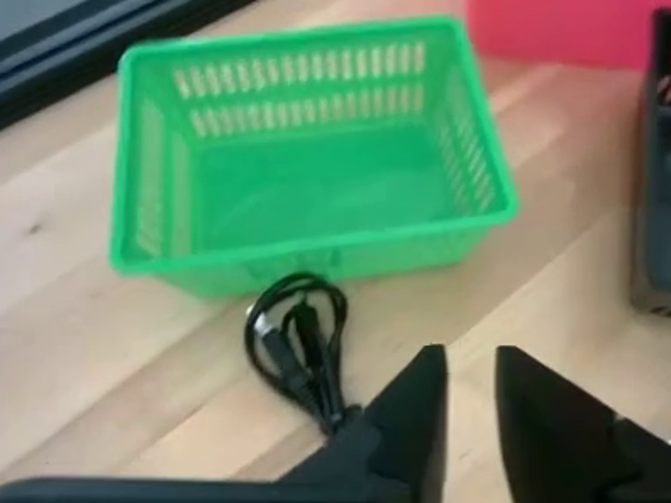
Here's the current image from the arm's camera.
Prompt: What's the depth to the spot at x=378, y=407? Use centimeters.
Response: 7.7 cm.

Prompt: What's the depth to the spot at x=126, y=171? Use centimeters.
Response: 22.2 cm.

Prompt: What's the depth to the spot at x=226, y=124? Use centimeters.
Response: 28.3 cm.

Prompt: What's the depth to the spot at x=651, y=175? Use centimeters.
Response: 21.9 cm.

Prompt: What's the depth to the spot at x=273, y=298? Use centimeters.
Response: 24.7 cm.

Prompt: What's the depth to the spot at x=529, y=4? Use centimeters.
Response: 27.3 cm.

